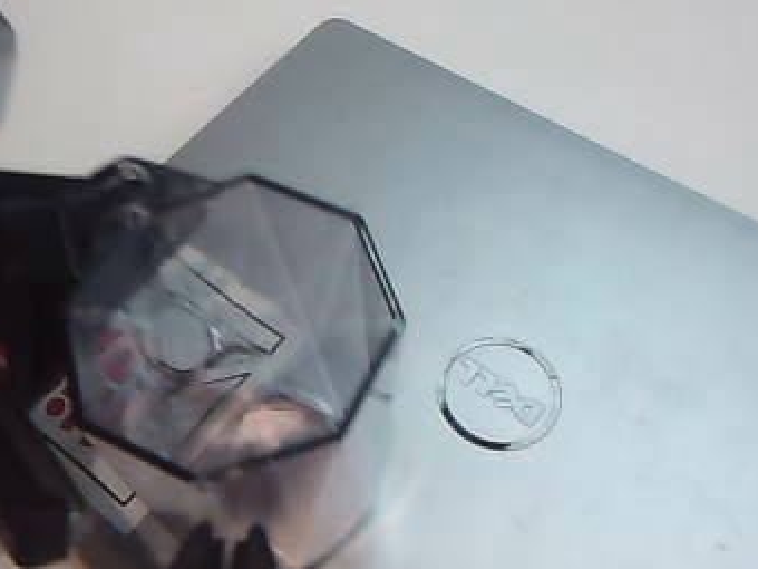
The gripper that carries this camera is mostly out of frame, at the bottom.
Operator: Is the laptop at pixel [703, 471] sitting left or right of the fingertips? Tell me briefly.
Robot: Right, as far as I can tell.
Operator: Please report the distance between the lens and the laptop at pixel [703, 471]. Tell me briefly.
Robot: Approximately 31.5 centimetres.
